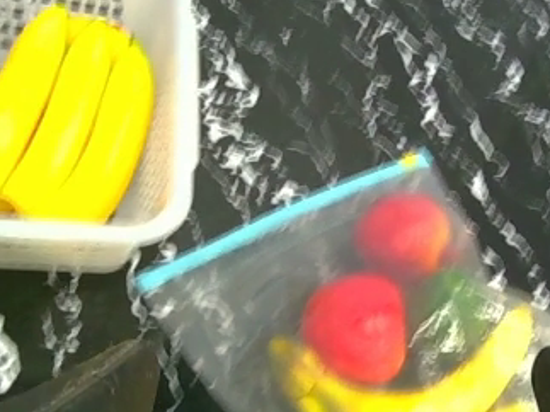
From the fingertips, the distance to the blue zipper comes to 38.5 centimetres.
